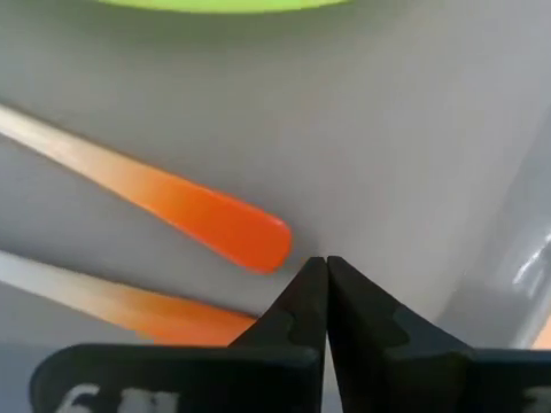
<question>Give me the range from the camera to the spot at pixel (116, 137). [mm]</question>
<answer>92 millimetres.</answer>
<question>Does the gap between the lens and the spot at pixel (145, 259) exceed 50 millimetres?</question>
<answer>Yes.</answer>
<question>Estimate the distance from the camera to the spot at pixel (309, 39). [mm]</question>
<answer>100 millimetres.</answer>
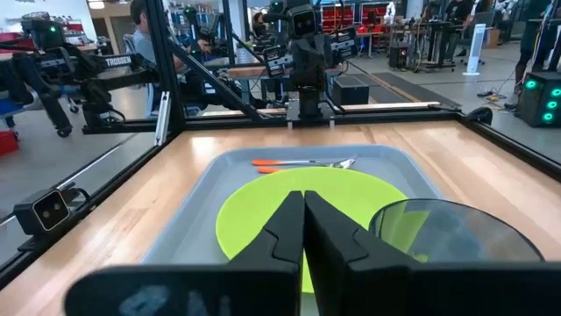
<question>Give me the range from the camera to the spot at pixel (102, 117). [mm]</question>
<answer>805 millimetres.</answer>
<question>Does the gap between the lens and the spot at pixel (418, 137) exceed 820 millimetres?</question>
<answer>No.</answer>
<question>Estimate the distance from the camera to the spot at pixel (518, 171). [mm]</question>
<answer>461 millimetres.</answer>
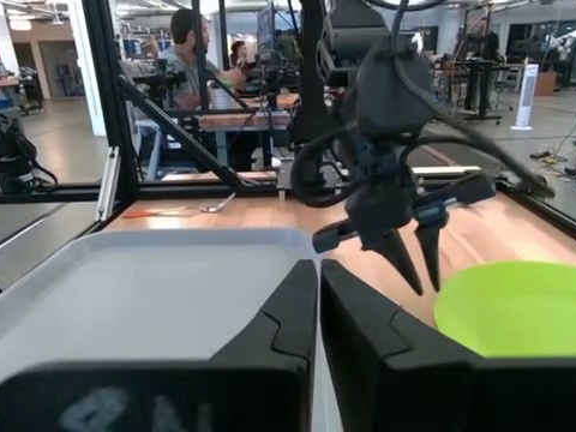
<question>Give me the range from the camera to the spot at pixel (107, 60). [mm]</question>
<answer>694 millimetres.</answer>
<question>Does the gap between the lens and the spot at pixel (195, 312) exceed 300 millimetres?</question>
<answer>Yes.</answer>
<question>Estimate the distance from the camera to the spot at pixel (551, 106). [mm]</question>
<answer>4898 millimetres.</answer>
